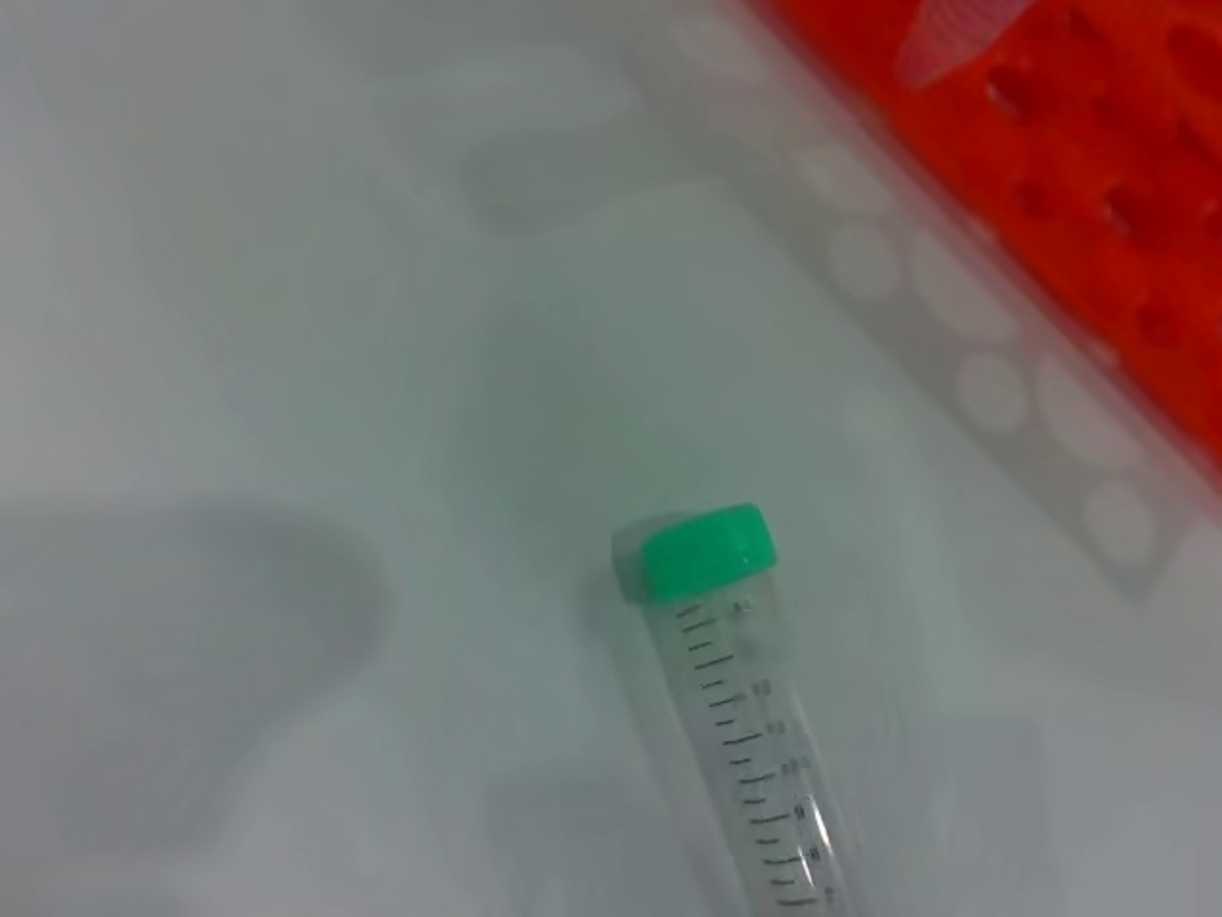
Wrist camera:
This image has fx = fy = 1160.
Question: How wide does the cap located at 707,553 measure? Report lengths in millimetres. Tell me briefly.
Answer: In reality, the cap located at 707,553 is 12 mm wide.

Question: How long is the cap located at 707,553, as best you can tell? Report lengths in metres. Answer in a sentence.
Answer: In the real world, the longest dimension of the cap located at 707,553 is about 0.021 m.

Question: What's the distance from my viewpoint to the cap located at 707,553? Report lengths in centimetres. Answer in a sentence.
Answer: The cap located at 707,553 is at a depth of 18.6 cm.

